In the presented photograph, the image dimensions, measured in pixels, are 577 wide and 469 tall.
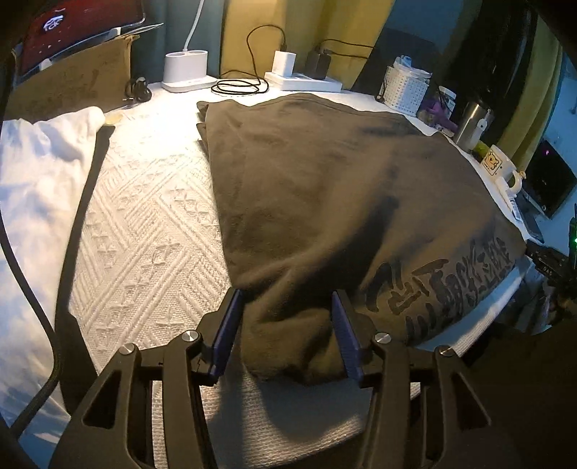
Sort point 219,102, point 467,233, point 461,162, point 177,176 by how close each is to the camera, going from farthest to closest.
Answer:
point 461,162 → point 219,102 → point 467,233 → point 177,176

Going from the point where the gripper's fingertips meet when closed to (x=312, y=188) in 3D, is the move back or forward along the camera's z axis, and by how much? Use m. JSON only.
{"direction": "forward", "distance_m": 0.043}

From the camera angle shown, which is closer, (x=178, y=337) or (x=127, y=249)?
(x=178, y=337)

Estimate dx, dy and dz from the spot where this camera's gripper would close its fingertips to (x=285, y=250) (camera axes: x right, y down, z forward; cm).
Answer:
(-0.1, -2.8, 0.5)

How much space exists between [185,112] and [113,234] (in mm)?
215

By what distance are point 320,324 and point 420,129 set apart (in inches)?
21.49

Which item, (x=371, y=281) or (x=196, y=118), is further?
(x=196, y=118)

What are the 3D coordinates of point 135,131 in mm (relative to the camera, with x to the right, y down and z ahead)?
(-192, -136, 208)

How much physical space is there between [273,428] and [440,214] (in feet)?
0.859

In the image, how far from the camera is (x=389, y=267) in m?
0.148

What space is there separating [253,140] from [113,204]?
14.3 cm

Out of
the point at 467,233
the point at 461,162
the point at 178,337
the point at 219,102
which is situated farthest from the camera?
the point at 461,162

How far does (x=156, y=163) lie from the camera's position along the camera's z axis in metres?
0.179

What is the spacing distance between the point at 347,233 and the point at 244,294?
0.076 m

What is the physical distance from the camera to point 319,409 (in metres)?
0.095

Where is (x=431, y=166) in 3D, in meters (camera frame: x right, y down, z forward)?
(0.235, -0.119, 0.292)

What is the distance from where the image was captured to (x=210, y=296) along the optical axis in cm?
12.3

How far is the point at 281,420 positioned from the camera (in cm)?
8.8

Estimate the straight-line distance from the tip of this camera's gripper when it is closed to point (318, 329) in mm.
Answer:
31

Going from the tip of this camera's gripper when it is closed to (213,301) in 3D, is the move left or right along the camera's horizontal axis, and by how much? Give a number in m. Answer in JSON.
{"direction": "left", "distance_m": 0.043}

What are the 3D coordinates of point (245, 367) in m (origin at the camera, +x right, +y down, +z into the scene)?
(-0.022, 0.068, 0.102)

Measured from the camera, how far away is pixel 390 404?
0.144ft

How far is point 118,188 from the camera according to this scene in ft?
0.498

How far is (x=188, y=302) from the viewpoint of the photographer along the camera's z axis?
117mm

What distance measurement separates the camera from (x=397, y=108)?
46.5 cm

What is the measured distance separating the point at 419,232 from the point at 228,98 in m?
0.343

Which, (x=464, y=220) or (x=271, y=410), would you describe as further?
(x=464, y=220)
